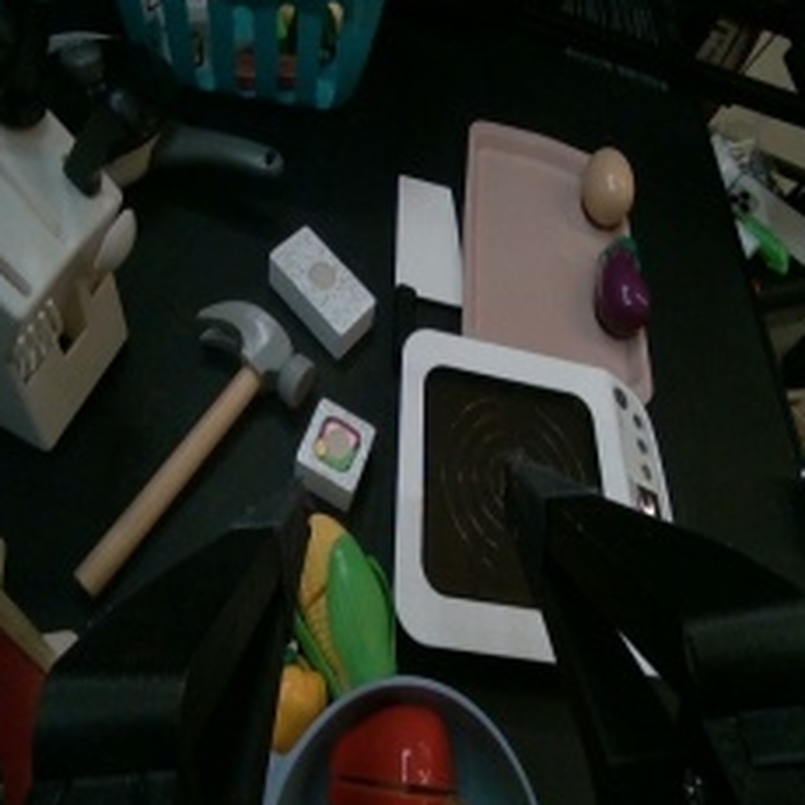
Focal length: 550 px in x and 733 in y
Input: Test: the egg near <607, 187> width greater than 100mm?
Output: no
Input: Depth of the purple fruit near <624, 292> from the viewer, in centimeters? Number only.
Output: 40.9
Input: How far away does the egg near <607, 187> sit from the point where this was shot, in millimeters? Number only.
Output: 458
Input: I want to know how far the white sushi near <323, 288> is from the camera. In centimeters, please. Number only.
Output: 36.4
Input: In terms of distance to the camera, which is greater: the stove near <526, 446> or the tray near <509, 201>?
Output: tray
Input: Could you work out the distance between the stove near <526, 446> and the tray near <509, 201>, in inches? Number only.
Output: 8.0
